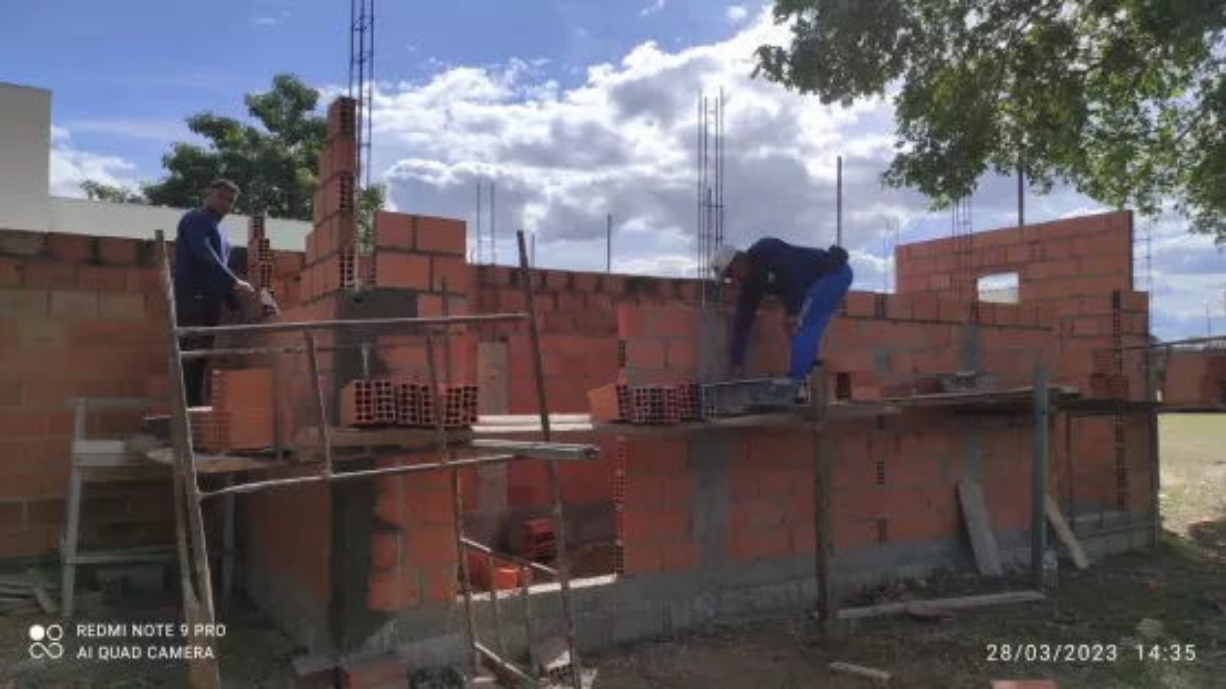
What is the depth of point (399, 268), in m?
4.684
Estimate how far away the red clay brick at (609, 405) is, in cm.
505.5
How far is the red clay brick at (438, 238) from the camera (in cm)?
485.2
